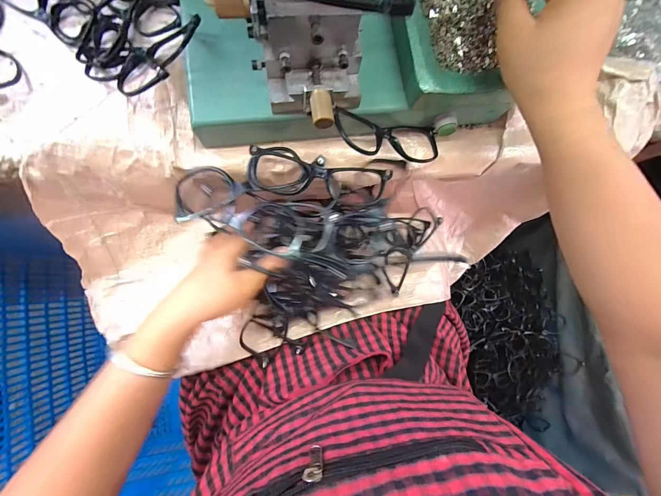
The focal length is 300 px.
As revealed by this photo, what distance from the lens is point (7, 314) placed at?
2.342 feet

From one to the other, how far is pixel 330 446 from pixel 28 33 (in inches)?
19.98

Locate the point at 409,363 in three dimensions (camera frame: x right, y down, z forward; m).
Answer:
(0.084, 0.123, 0.314)

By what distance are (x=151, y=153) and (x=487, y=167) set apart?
376 mm

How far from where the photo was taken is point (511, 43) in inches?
9.15

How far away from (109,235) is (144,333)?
8.35 inches

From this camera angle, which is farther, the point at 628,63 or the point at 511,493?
the point at 628,63

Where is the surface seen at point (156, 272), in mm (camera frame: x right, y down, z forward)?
(-249, 34, 421)

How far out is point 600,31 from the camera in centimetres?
20.7

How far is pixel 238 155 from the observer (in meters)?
0.323

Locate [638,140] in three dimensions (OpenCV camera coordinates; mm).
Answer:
(391, -136, 375)

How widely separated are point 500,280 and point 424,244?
0.554 meters

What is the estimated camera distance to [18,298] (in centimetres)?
74.7

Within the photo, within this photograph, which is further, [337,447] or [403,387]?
[403,387]

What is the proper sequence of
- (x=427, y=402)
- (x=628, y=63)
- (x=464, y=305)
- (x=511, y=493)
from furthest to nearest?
1. (x=464, y=305)
2. (x=628, y=63)
3. (x=427, y=402)
4. (x=511, y=493)

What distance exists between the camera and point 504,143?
351mm

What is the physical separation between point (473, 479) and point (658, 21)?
0.570m

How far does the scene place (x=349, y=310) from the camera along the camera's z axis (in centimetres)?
36.4

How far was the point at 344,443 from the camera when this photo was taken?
0.191m

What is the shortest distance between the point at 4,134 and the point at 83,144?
9.7cm

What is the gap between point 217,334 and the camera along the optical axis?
14.84 inches

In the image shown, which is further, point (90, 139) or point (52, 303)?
point (52, 303)

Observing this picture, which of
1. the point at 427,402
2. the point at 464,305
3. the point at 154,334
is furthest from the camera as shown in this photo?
the point at 464,305
